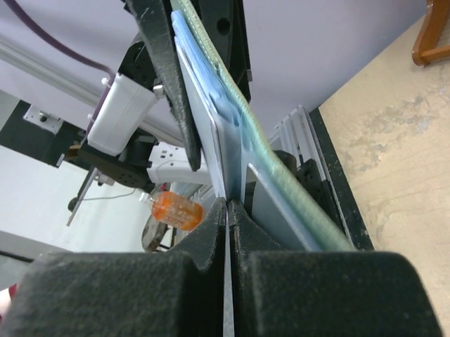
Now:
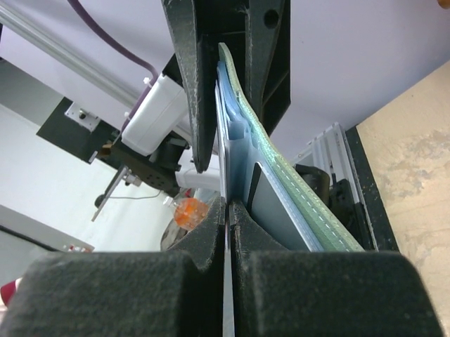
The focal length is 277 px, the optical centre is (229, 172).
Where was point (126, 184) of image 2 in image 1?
[99, 184]
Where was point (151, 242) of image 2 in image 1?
[132, 240]
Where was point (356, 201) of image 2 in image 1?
[323, 178]
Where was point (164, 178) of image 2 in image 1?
[136, 176]
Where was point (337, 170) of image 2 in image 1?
[304, 151]
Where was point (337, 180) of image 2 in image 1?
[304, 161]
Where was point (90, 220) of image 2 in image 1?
[65, 225]
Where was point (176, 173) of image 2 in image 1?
[148, 169]
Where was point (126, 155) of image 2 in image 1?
[95, 157]
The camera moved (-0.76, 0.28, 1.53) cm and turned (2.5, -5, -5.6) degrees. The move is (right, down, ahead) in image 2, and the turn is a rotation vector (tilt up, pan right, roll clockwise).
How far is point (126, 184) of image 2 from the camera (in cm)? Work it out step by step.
Match in image 1: (99, 184)
Lens distortion: small
Corrected for the turn = (99, 184) rotated by (-2.5, 5, 5.6) degrees = (126, 184)
Parallax in x = 126 − 126 = 0 px, too small to triangulate
Estimated depth ≈ 127.8 cm
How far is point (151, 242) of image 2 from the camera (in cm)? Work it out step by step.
Match in image 1: (132, 240)
Lens distortion: small
Corrected for the turn = (132, 240) rotated by (-2.5, 5, 5.6) degrees = (151, 242)
Parallax in x = 151 − 151 = 0 px, too small to triangulate
Estimated depth ≈ 292.9 cm
